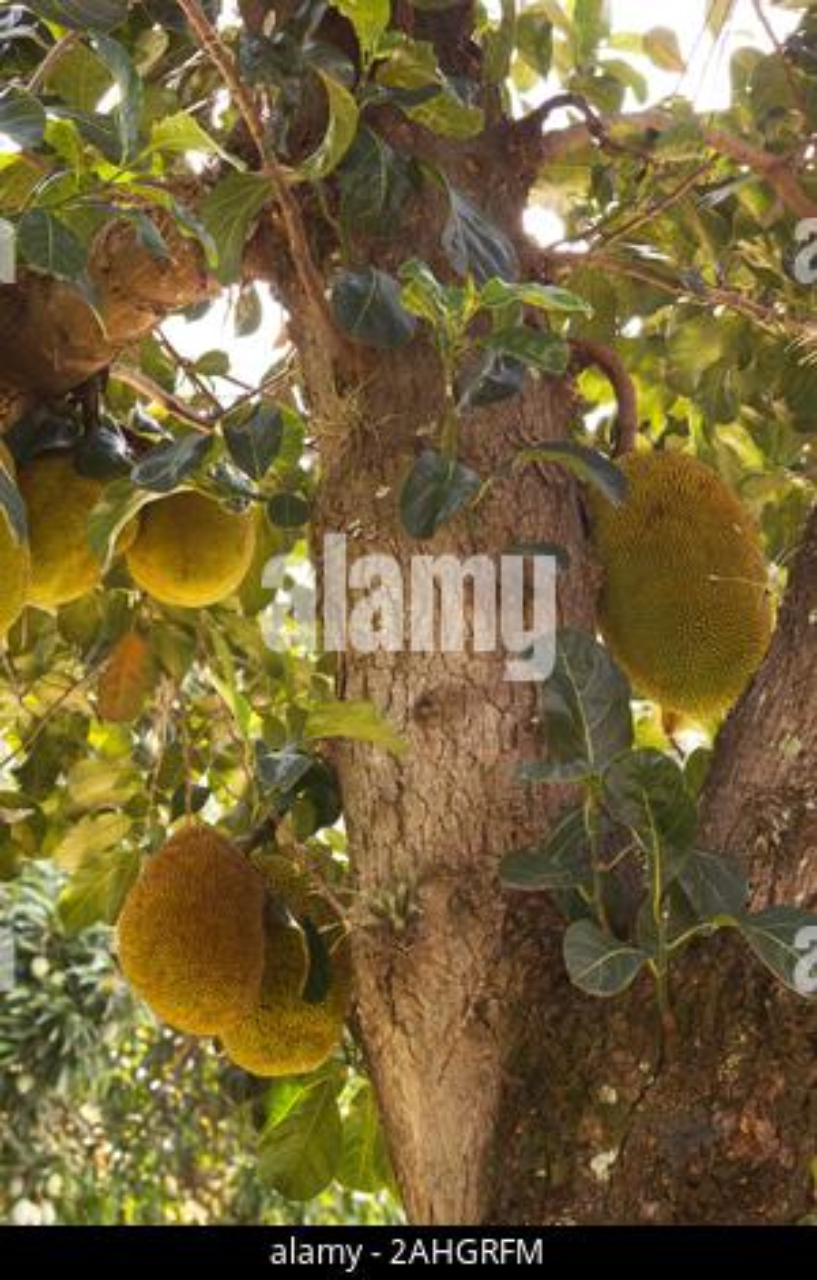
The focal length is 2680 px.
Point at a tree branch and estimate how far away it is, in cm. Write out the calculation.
Location: (616, 385)
Edges: (584, 339), (633, 448)
Size in the image = √((633 − 584)² + (448 − 339)²) = 120 px
True size ≈ 19.1 cm
Depth = focal length × true size ÷ size in the image = 2680 × 19.1 ÷ 120 = 426.6 cm
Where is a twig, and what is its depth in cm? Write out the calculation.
Location: (684, 292)
Edges: (548, 254), (807, 328)
Size in the image = √((807 − 548)² + (328 − 254)²) = 269 px
True size ≈ 40.3 cm
Depth = focal length × true size ÷ size in the image = 2680 × 40.3 ÷ 269 = 401.5 cm
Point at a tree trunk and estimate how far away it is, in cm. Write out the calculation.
Location: (447, 802)
Edges: (431, 360), (439, 1218)
Size in the image = √((439 − 431)² + (1218 − 360)²) = 858 px
True size ≈ 111.4 cm
Depth = focal length × true size ÷ size in the image = 2680 × 111.4 ÷ 858 = 348.0 cm
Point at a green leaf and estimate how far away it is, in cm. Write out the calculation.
Location: (584, 709)
Edges: (584, 633), (584, 774)
Size in the image = 774 − 633 = 141 px
True size ≈ 17.5 cm
Depth = focal length × true size ÷ size in the image = 2680 × 17.5 ÷ 141 = 332.6 cm
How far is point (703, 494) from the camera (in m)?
4.133
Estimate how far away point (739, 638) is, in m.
4.041
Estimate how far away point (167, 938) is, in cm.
362.5
